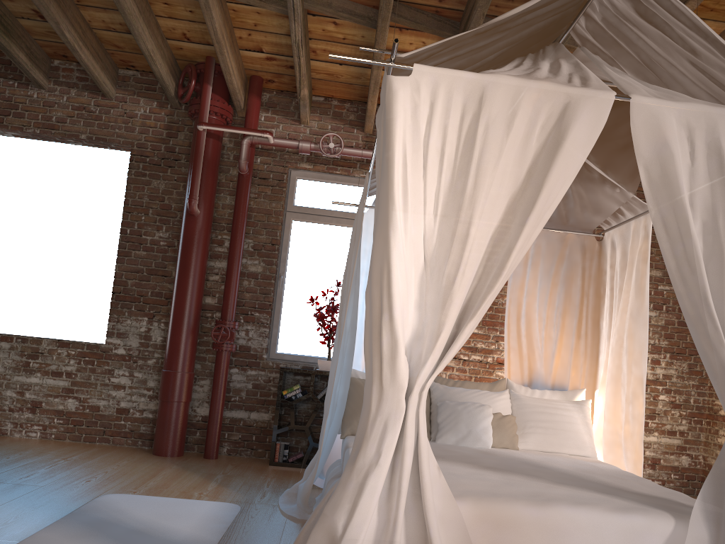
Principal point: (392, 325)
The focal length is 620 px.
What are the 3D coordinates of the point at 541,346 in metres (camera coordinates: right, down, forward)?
(1.08, 0.15, 4.58)

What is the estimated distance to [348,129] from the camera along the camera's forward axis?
19.2 feet

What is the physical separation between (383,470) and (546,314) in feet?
9.05

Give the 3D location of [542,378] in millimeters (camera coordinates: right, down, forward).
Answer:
(1093, 384, 4570)

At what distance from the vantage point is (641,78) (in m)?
2.95

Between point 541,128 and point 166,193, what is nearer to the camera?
point 541,128

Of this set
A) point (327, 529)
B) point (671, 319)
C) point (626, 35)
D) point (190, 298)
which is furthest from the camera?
point (671, 319)

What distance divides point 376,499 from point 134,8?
3.95 metres

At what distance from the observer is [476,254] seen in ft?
7.54

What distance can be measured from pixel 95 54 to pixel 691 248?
16.2 feet

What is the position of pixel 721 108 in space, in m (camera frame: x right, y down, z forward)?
(1.26, -0.84, 2.40)

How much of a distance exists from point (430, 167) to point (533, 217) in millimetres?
423

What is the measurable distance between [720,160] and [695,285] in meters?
0.49

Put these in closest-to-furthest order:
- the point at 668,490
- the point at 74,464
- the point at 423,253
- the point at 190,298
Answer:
1. the point at 423,253
2. the point at 668,490
3. the point at 74,464
4. the point at 190,298

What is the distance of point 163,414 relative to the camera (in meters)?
5.27

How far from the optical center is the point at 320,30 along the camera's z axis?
474cm

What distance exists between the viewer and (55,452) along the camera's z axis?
16.2ft

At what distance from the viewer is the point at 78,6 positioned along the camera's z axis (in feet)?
15.5

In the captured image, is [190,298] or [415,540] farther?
[190,298]

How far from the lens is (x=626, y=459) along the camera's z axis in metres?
4.02

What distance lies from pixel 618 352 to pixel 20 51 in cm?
523

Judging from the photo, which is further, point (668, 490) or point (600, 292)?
point (600, 292)

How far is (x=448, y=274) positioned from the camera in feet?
7.51
